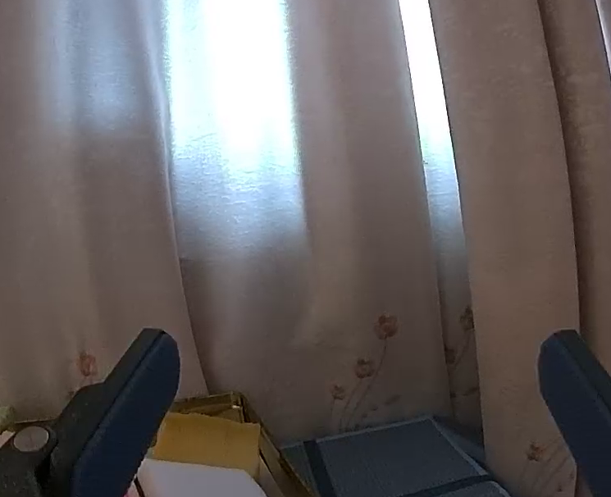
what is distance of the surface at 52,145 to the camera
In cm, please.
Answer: Around 32.3cm.
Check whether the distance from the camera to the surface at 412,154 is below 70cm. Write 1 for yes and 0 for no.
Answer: 1
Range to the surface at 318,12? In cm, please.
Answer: 32.7cm or so.
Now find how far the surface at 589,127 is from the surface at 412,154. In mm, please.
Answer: Around 139mm, point to point.
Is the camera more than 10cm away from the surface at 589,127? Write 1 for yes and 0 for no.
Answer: 1
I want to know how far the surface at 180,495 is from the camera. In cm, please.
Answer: It's 19.1cm away.
